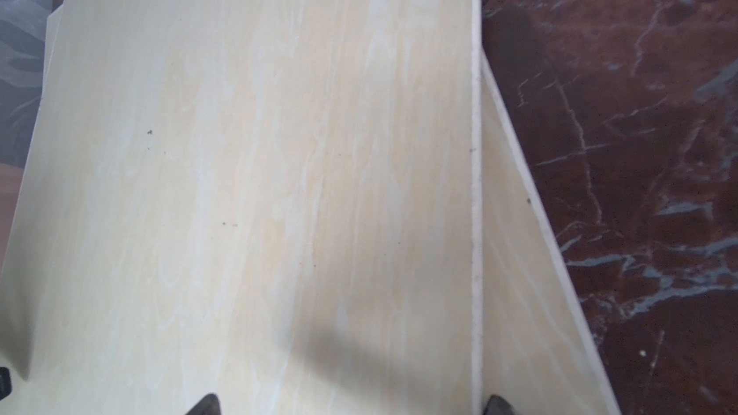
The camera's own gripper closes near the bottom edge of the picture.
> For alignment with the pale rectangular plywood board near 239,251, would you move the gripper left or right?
Should be left.
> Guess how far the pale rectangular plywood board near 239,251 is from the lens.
About 14.9 cm.
